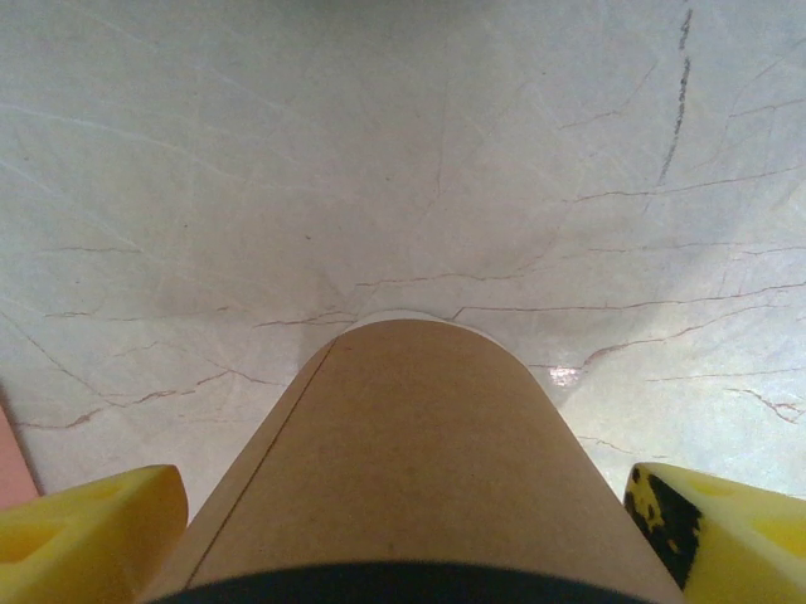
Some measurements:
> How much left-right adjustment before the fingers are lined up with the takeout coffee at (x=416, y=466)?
Right 0.1 centimeters
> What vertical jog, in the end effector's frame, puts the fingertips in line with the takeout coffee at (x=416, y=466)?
Up 2.4 centimeters
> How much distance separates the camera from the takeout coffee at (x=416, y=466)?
6.6 centimeters
